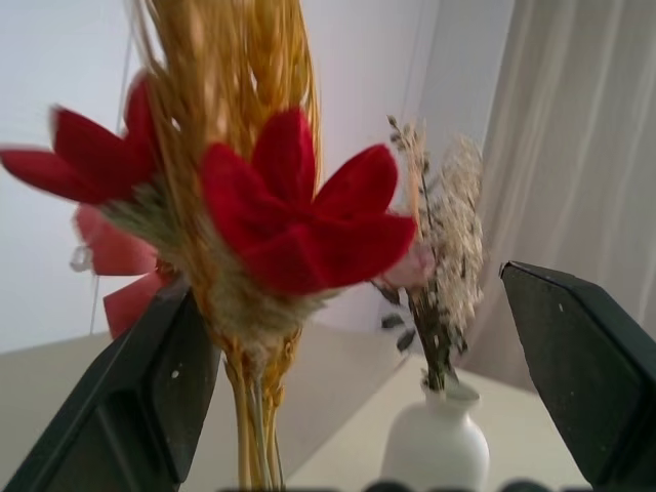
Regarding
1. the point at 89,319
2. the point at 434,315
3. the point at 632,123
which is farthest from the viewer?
the point at 632,123

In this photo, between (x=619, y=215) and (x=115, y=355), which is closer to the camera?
(x=115, y=355)

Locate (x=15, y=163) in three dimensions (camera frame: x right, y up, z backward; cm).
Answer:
(-5.7, 1.6, -7.3)

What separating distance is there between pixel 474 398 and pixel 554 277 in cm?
26.8

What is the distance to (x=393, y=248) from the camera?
66 mm

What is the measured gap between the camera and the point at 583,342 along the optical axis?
0.233 ft

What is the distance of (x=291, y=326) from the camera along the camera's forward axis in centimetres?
7.3

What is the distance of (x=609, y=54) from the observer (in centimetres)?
114.4

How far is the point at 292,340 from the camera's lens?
0.265 feet

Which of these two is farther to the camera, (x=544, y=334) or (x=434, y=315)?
(x=434, y=315)

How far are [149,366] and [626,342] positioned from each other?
0.076 meters

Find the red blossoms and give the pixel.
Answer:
[296,219]

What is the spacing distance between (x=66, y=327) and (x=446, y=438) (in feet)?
1.770

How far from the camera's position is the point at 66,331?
1.896 ft

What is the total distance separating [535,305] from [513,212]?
50.94 inches

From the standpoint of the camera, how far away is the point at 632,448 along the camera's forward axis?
0.205 ft

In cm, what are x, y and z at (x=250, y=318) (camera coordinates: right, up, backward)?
(-1.4, -1.2, -7.1)

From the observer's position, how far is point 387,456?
32.1 cm
